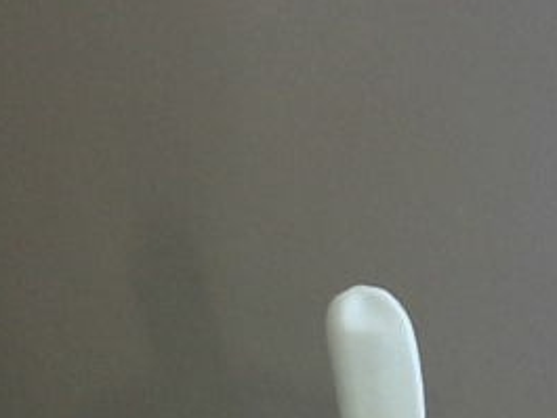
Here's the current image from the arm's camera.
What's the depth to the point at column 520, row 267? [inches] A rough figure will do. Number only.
11
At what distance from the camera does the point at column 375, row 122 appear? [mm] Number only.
278
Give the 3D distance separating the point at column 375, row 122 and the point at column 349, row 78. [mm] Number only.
14
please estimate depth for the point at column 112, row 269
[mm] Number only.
246
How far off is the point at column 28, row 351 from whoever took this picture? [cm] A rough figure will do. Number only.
24
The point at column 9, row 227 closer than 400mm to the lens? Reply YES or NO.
YES
